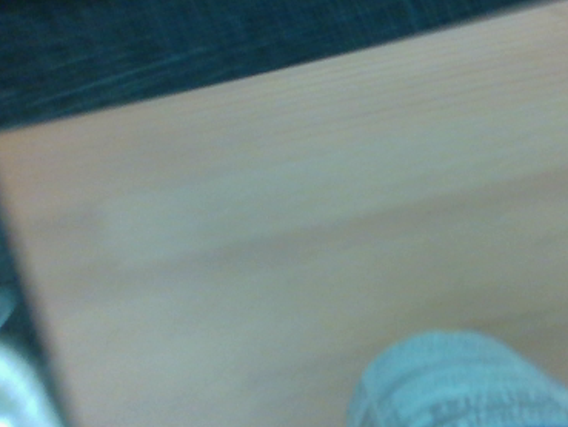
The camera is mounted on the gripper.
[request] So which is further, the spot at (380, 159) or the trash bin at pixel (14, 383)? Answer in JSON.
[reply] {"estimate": "trash bin at pixel (14, 383)"}
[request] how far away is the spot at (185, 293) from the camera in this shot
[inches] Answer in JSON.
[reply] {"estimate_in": 14.5}
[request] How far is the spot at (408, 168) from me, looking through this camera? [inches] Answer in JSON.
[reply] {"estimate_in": 14.5}
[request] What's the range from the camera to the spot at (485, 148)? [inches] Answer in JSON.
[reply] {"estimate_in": 14.5}
